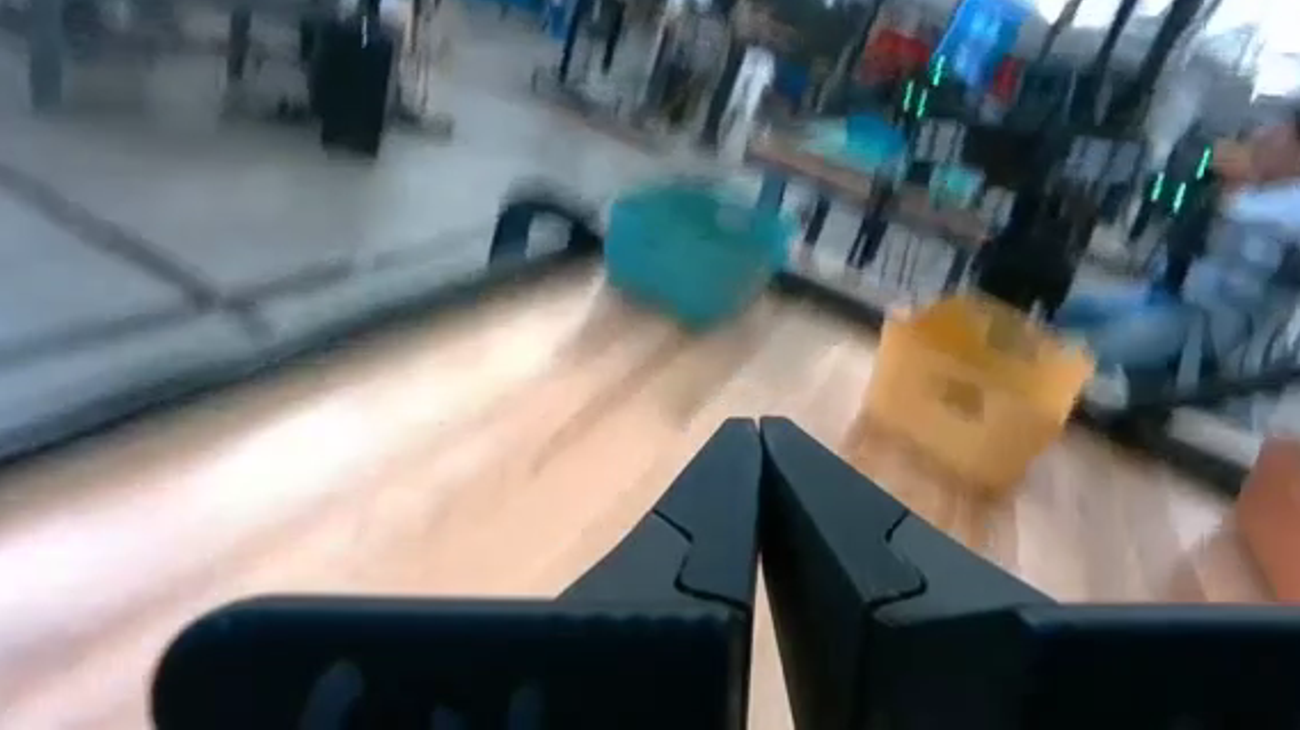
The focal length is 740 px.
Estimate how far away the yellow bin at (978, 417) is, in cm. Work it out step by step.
Physical span ≈ 13.2 cm
Opposite edges: (883, 341), (1061, 431)
Span in pixels = √((1061 − 883)² + (431 − 341)²) = 199 px
Distance from the camera = focal length × physical span / span in pixels = 740 × 13.2 / 199 = 49.1 cm
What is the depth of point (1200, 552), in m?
0.56
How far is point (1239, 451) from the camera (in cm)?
71.3
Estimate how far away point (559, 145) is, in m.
4.64
